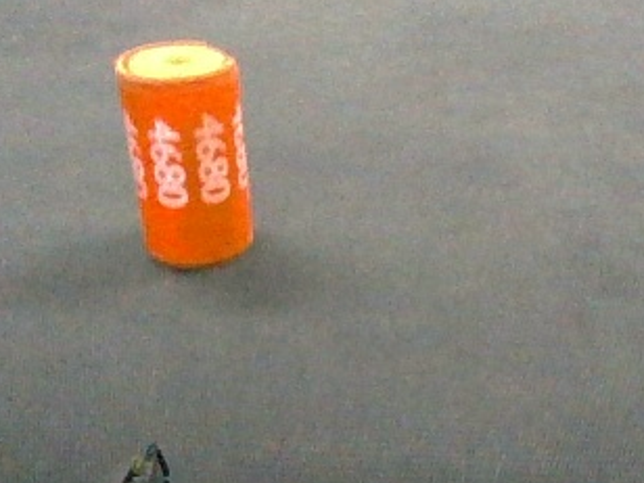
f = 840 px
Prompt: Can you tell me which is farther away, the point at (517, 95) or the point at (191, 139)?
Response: the point at (517, 95)

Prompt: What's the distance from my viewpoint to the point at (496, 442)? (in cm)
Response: about 25.6 centimeters

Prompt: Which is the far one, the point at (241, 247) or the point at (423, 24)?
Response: the point at (423, 24)

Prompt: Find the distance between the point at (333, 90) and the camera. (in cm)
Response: about 56.6 centimeters

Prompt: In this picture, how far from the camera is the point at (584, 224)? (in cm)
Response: about 38.2 centimeters

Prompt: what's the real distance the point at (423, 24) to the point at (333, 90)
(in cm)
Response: about 20.6 centimeters

